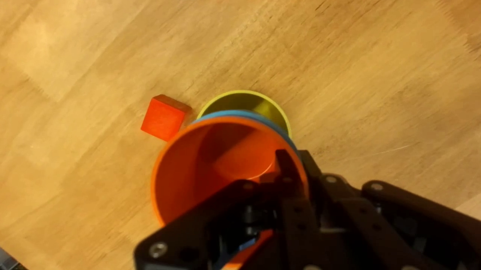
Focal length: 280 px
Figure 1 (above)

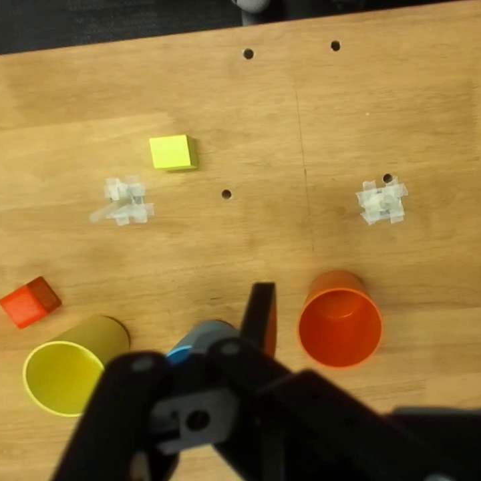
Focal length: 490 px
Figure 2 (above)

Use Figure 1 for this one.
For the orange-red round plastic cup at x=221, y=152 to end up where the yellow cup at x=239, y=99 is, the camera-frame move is 0.6 inches right, 2.0 inches up and 2.0 inches forward.
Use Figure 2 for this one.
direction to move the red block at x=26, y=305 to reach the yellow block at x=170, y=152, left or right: right
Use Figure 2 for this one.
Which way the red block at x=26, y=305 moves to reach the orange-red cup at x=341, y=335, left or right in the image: right.
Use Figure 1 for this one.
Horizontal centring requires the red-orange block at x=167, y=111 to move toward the right.
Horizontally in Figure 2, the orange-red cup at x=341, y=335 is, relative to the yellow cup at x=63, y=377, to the right.
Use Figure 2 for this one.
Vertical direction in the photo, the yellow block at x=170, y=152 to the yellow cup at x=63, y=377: down.
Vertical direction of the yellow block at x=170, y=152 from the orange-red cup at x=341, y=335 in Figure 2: up
